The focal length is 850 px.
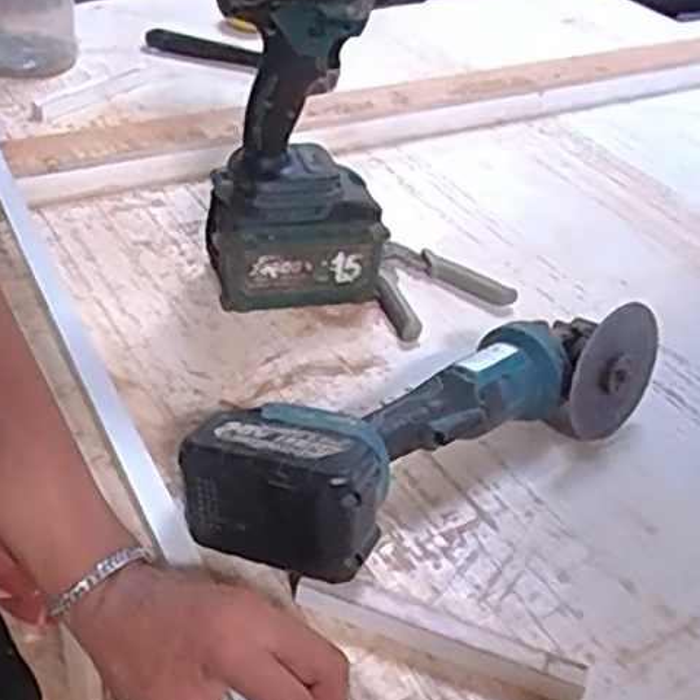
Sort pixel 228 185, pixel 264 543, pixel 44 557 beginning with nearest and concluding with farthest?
pixel 44 557 → pixel 264 543 → pixel 228 185

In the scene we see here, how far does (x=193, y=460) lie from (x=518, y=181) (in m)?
0.657

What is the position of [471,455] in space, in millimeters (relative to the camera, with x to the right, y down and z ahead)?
(84, 76, 614)

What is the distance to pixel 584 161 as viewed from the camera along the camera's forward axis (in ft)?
3.489

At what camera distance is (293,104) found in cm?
64.0

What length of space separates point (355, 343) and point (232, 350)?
0.331ft

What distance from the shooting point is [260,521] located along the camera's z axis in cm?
48.0

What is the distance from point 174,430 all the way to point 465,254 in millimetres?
390

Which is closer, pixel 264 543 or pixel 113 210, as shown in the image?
pixel 264 543

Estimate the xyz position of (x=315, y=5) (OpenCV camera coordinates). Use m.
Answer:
(-0.026, -0.231, 0.595)

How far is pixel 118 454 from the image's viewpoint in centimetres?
53.5

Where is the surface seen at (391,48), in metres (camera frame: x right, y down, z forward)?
(0.055, -0.440, 1.306)

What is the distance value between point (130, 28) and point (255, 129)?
2.618ft

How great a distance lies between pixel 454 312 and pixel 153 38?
26.87 inches

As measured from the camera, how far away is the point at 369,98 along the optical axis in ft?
3.598

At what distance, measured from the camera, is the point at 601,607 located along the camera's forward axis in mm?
522

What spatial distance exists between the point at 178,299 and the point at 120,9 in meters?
0.854

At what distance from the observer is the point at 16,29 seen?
1.072 meters

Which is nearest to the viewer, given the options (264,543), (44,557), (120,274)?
(44,557)

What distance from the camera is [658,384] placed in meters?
0.714

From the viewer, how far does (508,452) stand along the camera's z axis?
2.041 ft

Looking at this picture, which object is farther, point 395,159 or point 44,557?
point 395,159

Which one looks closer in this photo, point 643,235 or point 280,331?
point 280,331
